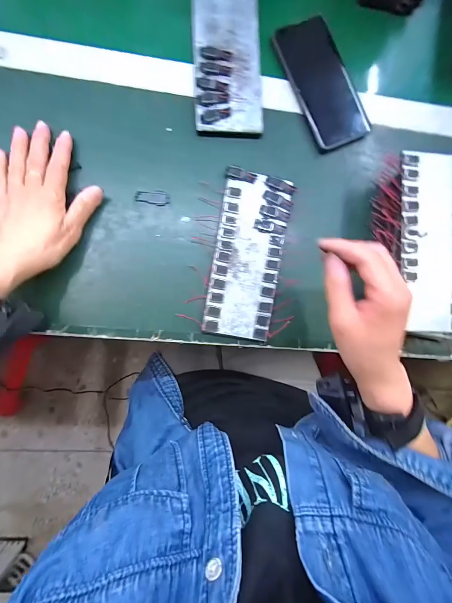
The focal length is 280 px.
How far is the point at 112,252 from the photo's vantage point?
33.6cm

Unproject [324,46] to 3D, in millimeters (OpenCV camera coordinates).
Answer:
(129, -332, 369)

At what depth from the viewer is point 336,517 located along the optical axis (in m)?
0.21

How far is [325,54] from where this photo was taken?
37.1cm

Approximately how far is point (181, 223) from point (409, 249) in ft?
0.85

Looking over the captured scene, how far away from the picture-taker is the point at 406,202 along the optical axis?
31.3 cm

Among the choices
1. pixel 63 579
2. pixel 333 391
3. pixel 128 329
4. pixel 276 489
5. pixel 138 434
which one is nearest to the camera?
pixel 63 579

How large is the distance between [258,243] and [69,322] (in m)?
0.24

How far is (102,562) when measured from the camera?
0.579ft

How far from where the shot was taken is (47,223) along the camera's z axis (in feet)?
0.96

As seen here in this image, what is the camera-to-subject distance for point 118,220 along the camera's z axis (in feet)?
1.11

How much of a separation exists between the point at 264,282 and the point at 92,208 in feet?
0.71

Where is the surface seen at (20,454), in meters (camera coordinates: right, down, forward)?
(-0.703, 0.523, 0.968)

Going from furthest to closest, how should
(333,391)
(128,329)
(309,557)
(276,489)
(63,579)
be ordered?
1. (128,329)
2. (333,391)
3. (276,489)
4. (309,557)
5. (63,579)

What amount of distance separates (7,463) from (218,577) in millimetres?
1145

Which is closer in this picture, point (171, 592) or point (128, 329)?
point (171, 592)

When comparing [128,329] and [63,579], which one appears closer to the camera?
[63,579]

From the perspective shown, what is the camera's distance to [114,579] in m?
0.17

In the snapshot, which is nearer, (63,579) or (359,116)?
(63,579)

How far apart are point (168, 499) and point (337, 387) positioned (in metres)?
0.19

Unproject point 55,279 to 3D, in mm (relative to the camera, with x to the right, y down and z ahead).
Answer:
(-194, -26, 323)

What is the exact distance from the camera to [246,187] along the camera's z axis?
0.35 meters

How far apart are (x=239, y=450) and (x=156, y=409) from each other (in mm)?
133
